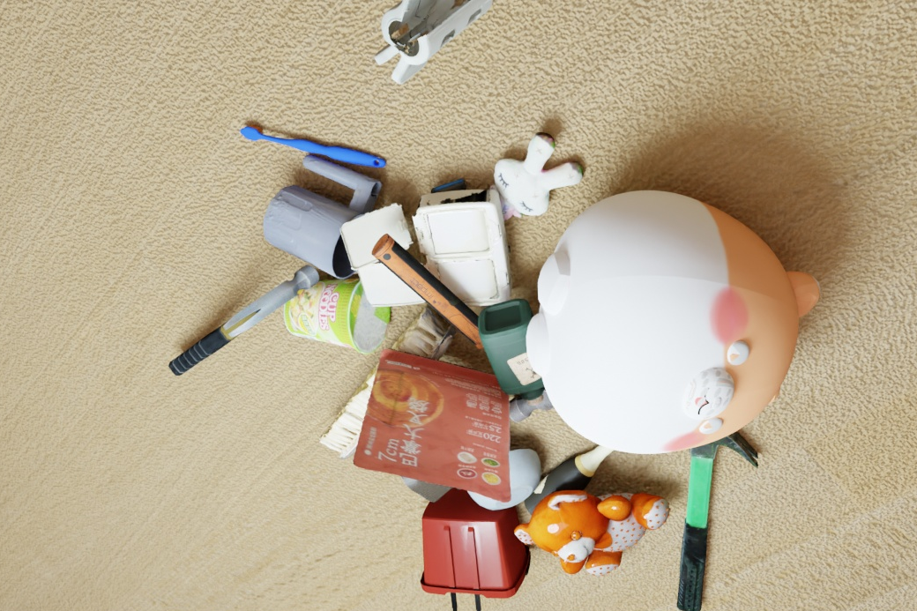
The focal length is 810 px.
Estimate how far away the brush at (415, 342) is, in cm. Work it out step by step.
Edge pixels: (444, 318), (331, 450)
True size across the view ≈ 22.7 cm
Size in pixels = √((444 - 331)² + (450 - 318)²) = 174 px
Depth = focal length · true size / size in pixels = 810 · 22.7 / 174 = 105.7 cm
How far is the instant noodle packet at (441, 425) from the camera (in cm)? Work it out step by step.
Edge pixels: (367, 406), (510, 440)
True size across the view ≈ 16.1 cm
Size in pixels = √((510 - 367)² + (440 - 406)²) = 147 px
Depth = focal length · true size / size in pixels = 810 · 16.1 / 147 = 88.7 cm
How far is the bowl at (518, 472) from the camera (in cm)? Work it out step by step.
Edge pixels: (481, 506), (536, 452)
True size across the view ≈ 10.2 cm
Size in pixels = √((536 - 481)² + (506 - 452)²) = 77 px
Depth = focal length · true size / size in pixels = 810 · 10.2 / 77 = 107.3 cm
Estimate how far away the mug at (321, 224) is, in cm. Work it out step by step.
Edge pixels: (338, 165), (303, 260)
True size across the view ≈ 12.1 cm
Size in pixels = √((338 - 303)² + (260 - 165)²) = 101 px
Depth = focal length · true size / size in pixels = 810 · 12.1 / 101 = 97.0 cm
